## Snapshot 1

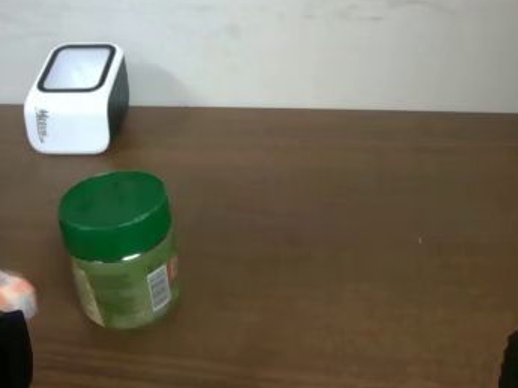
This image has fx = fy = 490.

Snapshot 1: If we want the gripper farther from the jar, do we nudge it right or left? Right
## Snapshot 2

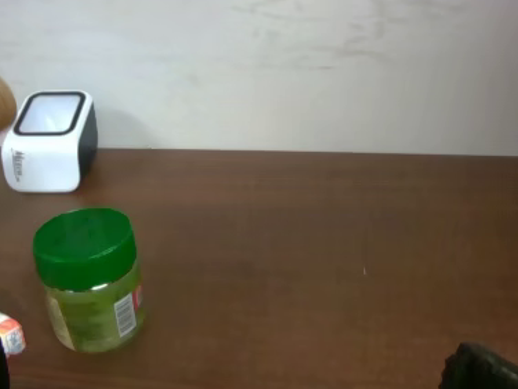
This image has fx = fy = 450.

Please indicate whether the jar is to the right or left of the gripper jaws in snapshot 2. Left
